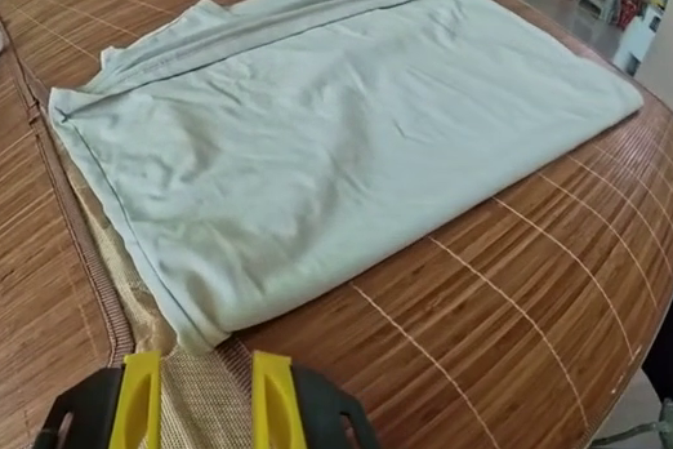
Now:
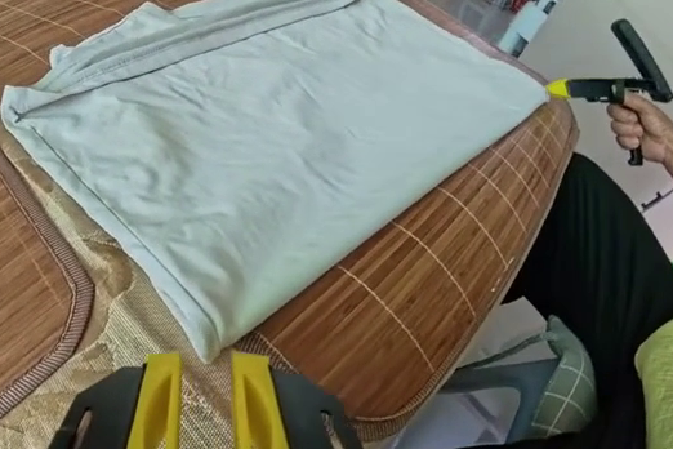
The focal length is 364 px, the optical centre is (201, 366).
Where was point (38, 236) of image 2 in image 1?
[88, 278]
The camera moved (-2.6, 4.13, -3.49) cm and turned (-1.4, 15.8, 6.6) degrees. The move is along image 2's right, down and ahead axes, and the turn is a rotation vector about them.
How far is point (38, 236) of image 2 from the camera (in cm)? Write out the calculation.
Match in image 1: (88, 278)
Lens distortion: too large to triangulate
Depth by eye ~ 23.7 cm
